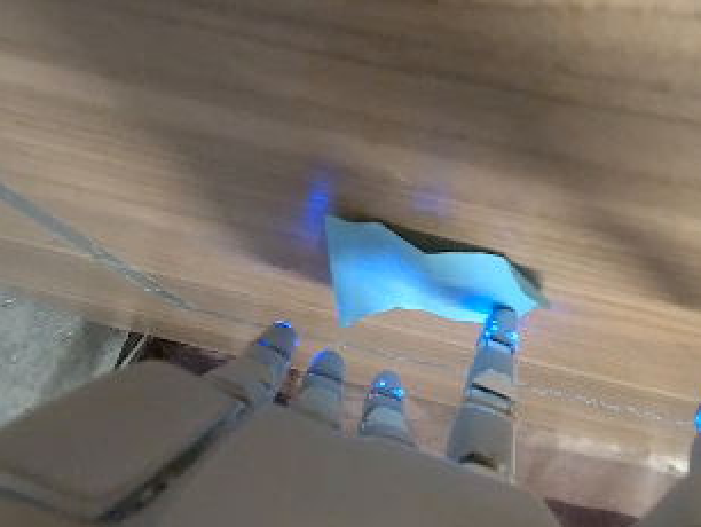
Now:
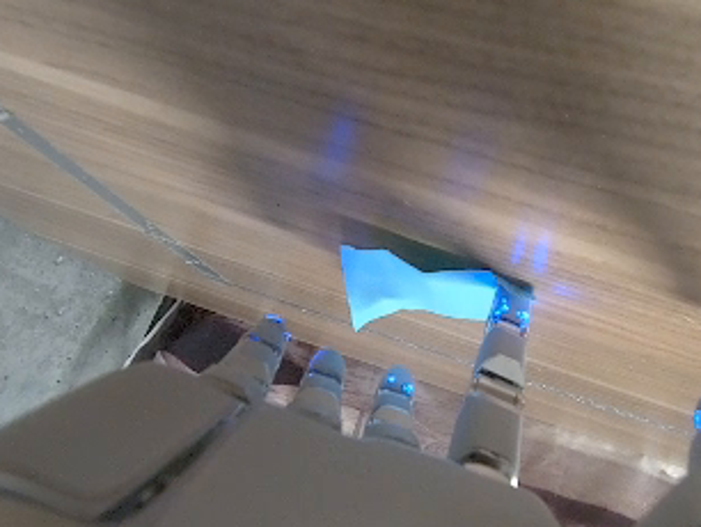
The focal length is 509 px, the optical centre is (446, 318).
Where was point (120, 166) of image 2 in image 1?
[47, 175]
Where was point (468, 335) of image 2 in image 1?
[462, 341]
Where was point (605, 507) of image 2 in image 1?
[612, 510]
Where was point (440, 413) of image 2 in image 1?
[434, 428]
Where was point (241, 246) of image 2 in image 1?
[205, 263]
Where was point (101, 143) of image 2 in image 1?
[18, 145]
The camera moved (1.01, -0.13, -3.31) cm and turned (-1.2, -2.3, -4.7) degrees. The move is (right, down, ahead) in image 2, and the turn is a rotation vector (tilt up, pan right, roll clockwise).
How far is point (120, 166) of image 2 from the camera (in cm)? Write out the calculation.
Same point in image 1: (47, 175)
Lens distortion: small, but non-square pixels can throw off triangulation
Depth by eye: about 21.5 cm
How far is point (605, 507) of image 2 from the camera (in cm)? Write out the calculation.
Same point in image 1: (612, 510)
Lens distortion: small, but non-square pixels can throw off triangulation
Depth by eye: about 60.6 cm
